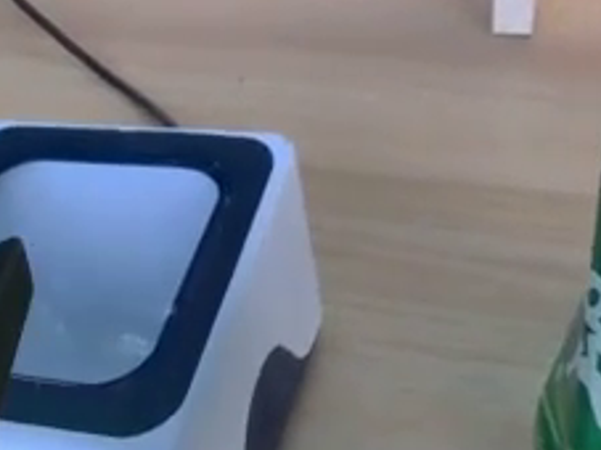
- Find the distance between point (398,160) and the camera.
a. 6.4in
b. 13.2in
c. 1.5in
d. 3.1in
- b. 13.2in
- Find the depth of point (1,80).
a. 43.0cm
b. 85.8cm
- a. 43.0cm
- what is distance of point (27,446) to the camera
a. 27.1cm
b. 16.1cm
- b. 16.1cm
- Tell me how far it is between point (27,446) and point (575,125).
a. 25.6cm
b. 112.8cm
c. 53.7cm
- a. 25.6cm
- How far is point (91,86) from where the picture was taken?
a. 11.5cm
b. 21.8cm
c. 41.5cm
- c. 41.5cm
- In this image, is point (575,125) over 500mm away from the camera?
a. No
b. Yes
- a. No
